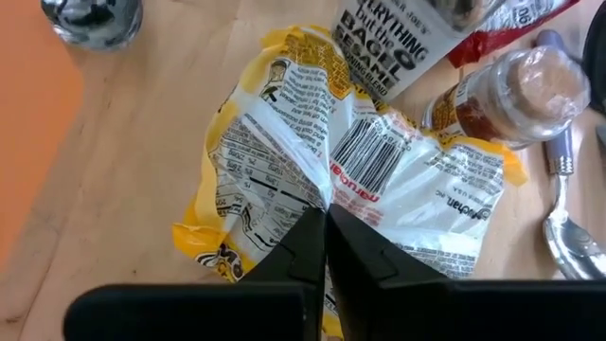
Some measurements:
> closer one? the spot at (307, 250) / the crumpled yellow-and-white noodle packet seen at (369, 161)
spot at (307, 250)
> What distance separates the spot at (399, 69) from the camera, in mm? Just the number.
119
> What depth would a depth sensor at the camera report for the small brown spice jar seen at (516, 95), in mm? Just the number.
116
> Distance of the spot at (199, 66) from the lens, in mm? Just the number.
146
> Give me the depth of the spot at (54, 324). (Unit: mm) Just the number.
115
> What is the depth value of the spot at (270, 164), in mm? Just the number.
108
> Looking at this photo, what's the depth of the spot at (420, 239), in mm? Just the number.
115
